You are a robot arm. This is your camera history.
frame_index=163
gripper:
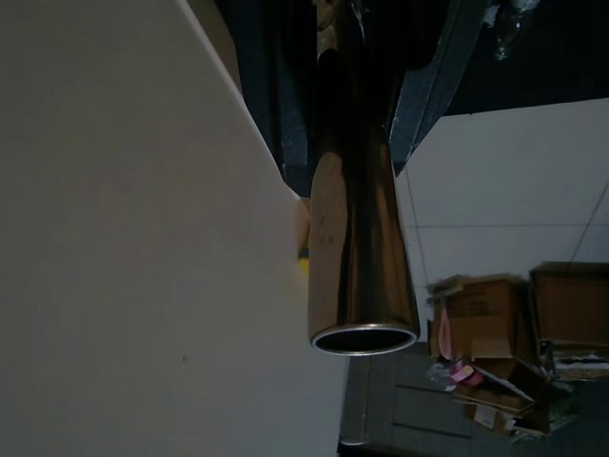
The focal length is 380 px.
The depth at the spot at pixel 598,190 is 112.0cm.
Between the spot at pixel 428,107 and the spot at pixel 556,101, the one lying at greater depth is the spot at pixel 556,101.
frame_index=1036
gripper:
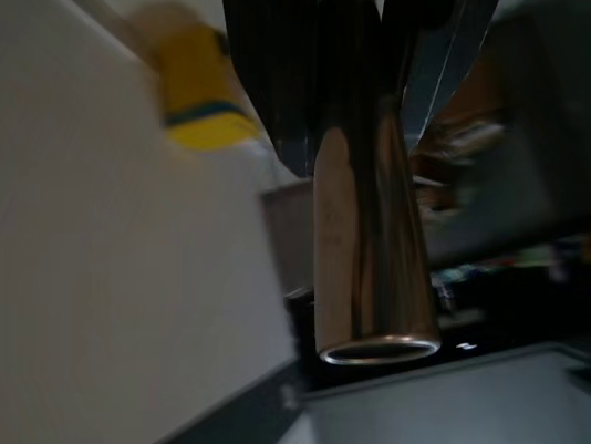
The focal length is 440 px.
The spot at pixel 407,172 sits 6.7cm from the camera.
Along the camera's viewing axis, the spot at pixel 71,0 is 91.2cm out.
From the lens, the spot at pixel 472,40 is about 6.7cm away.
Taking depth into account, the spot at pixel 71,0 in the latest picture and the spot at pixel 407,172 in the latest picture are 107.8cm apart.
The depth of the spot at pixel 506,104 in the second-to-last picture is 91.1cm.
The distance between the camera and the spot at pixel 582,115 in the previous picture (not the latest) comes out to 91.7cm.
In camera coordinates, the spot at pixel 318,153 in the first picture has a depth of 7.4cm.
